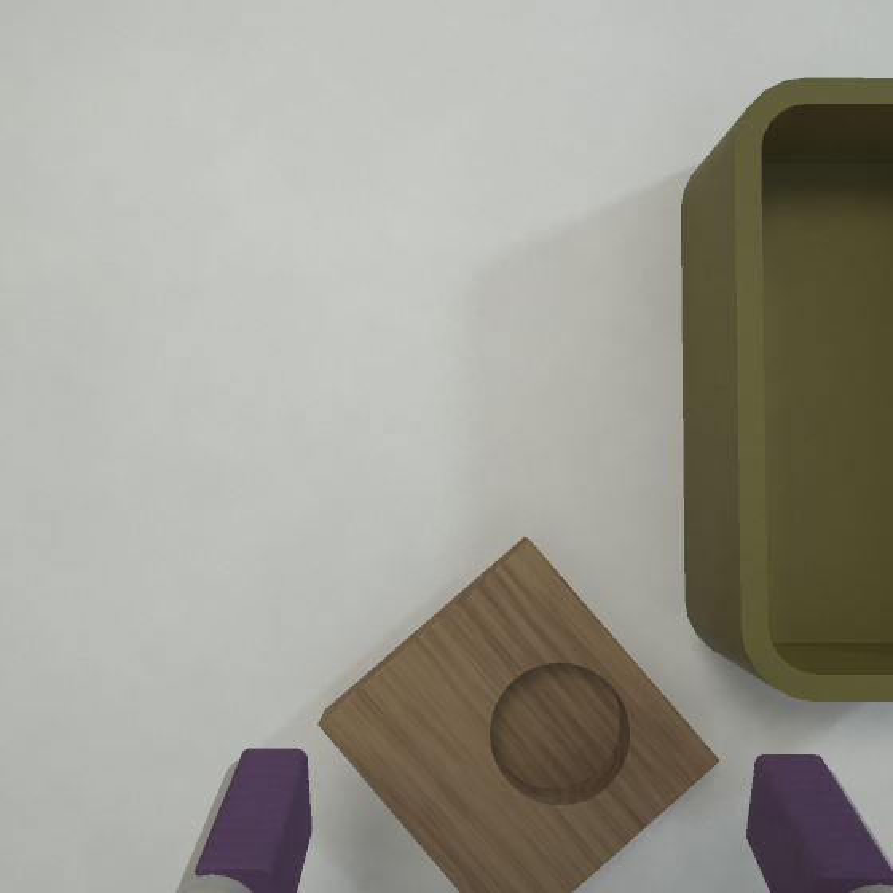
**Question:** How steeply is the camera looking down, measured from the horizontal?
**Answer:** 88°

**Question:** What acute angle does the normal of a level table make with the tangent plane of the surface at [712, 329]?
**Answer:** 0°

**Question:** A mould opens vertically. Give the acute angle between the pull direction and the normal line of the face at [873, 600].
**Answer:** 0°

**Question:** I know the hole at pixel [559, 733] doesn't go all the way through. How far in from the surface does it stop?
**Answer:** 1.0 centimetres

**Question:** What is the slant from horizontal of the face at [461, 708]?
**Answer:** 0°

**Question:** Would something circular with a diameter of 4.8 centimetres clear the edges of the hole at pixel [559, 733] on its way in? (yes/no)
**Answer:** no

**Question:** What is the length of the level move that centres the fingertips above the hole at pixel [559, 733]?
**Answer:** 1.4 centimetres

